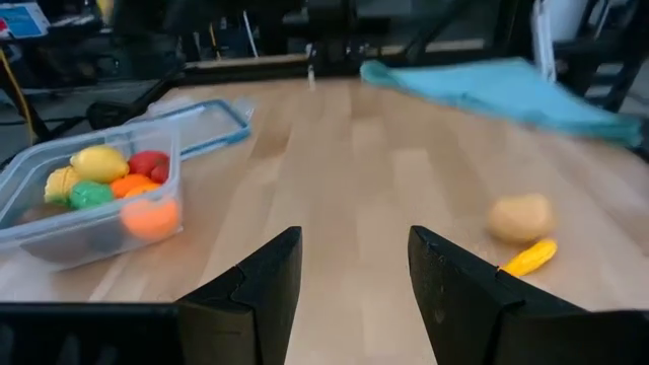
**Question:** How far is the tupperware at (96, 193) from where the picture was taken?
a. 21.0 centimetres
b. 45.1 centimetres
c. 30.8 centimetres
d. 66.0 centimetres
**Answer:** c.

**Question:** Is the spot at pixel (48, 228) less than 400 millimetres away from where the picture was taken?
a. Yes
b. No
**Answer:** a.

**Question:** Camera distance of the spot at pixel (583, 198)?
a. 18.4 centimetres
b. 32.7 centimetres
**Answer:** b.

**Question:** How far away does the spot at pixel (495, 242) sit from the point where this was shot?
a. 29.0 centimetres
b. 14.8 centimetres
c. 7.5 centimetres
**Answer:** a.

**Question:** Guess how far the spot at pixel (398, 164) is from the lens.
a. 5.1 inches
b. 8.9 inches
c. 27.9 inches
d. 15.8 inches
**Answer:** d.

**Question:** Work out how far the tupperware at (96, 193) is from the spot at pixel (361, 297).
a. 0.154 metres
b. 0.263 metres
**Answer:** b.

